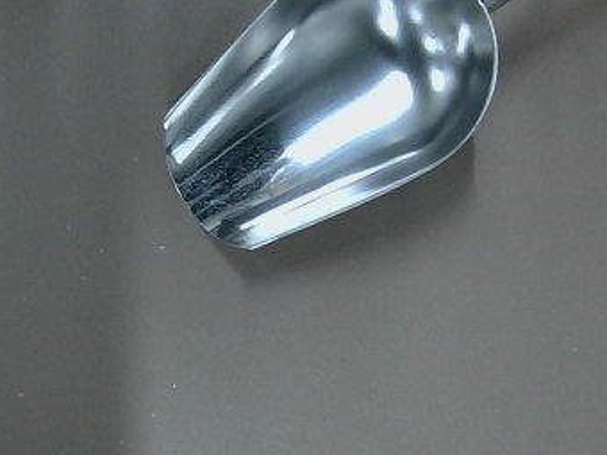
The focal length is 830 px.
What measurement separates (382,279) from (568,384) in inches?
3.80

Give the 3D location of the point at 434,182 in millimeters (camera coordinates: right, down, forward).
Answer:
(59, -20, 384)

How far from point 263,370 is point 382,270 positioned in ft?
0.233

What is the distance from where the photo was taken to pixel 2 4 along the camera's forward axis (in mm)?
378

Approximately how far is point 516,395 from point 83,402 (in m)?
0.198

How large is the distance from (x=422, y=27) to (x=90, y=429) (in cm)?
22.9

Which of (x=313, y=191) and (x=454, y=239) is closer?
(x=313, y=191)

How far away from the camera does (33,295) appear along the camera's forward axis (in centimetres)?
36.9

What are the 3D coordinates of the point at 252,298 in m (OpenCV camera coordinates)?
(-0.023, 0.033, 0.375)

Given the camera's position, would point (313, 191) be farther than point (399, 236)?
No

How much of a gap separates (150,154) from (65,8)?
78mm

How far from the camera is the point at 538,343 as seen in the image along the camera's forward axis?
0.382 m

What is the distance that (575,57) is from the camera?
1.286 feet

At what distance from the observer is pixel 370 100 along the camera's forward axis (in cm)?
35.9

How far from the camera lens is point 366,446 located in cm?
37.3

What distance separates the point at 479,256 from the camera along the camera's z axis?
0.383 metres

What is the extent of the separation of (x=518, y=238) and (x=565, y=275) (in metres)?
0.027

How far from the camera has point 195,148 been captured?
36.1cm

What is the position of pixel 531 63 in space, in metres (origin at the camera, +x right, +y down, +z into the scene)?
(0.103, -0.074, 0.390)

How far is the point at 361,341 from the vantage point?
37.7 centimetres
